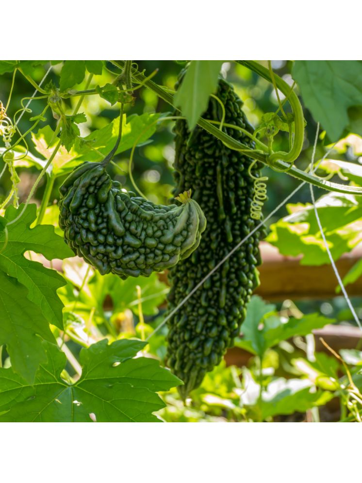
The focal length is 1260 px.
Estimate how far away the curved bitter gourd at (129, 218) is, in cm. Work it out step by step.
Opposite edges: (59, 220), (206, 220)
Real size ≈ 10.2 cm
Size in pixels = 206 - 59 = 147 px
Depth = focal length * real size / size in pixels = 1260 * 10.2 / 147 = 87.4 cm
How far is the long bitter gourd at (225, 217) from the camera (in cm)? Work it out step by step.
Opposite edges: (221, 79), (209, 372)
Real size ≈ 23.5 cm
Size in pixels = sqrt((221 - 209)^2 + (372 - 79)^2) = 293 px
Depth = focal length * real size / size in pixels = 1260 * 23.5 / 293 = 101.1 cm
